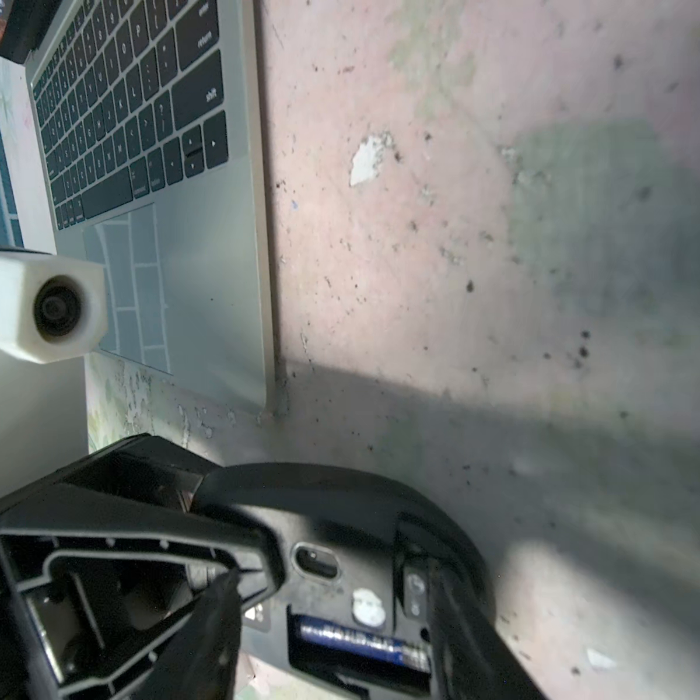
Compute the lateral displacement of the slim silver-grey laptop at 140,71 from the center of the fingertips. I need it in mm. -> left 89 millimeters
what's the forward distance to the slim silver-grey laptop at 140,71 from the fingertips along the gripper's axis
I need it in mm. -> 162 millimeters
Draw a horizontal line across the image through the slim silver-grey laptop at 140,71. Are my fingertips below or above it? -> below
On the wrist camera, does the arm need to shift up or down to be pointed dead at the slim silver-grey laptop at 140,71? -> up
